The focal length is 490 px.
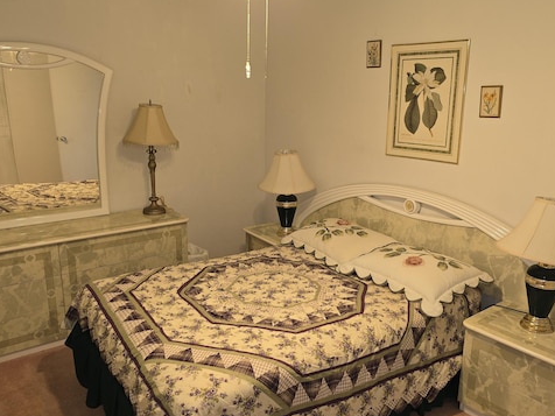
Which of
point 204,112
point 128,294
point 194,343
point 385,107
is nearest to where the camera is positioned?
point 194,343

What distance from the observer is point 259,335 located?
2129 millimetres

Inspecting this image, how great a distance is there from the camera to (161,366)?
1.92 meters

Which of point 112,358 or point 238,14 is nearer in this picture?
point 112,358

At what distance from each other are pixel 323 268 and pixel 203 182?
4.96 ft

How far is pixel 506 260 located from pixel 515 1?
1.35 meters

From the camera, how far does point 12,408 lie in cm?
259

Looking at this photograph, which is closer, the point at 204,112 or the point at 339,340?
the point at 339,340

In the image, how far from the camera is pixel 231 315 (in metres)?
2.31

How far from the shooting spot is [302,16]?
3702mm

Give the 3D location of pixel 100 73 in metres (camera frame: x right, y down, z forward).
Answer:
(-1.18, -0.90, 3.37)

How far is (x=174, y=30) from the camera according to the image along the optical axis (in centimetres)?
364

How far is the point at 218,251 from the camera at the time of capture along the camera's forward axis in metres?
4.24

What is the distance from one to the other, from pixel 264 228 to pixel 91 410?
1.78 metres

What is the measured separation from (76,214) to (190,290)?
1.33 meters

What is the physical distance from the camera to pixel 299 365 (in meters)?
1.96

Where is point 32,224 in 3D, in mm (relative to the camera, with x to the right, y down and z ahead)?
(-1590, 106, 3287)

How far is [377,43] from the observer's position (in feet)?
10.3

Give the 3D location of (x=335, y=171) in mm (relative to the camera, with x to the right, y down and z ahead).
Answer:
(436, -271, 3638)

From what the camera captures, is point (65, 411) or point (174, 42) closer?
point (65, 411)

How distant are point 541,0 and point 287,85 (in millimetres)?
2041

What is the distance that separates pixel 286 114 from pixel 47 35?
1764mm

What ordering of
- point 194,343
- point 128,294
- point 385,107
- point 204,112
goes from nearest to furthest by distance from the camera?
point 194,343 → point 128,294 → point 385,107 → point 204,112
